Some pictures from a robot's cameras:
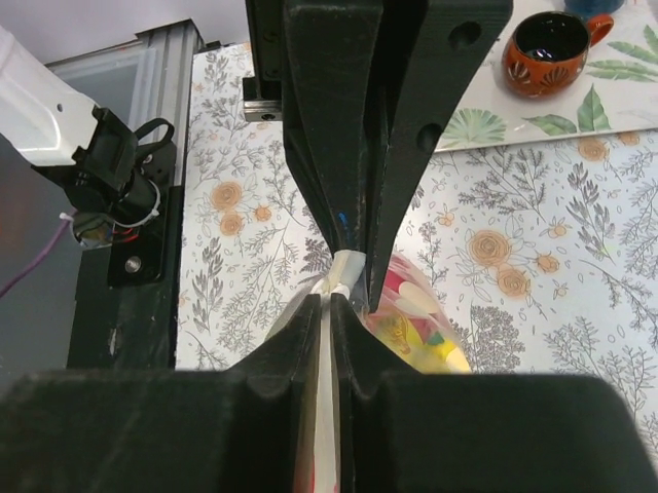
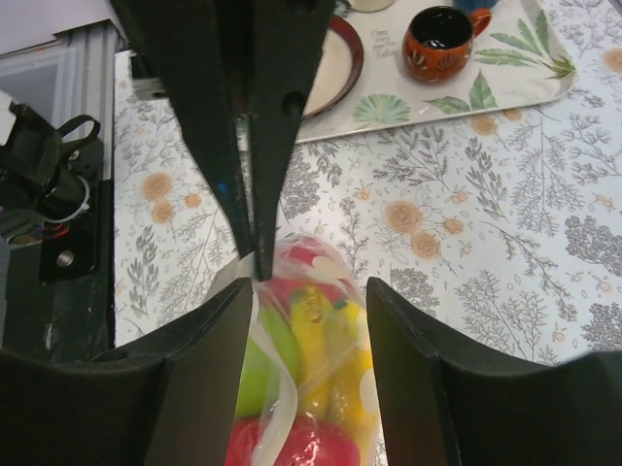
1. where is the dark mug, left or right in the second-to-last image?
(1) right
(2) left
(1) right
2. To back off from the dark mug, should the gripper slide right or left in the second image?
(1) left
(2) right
(1) left
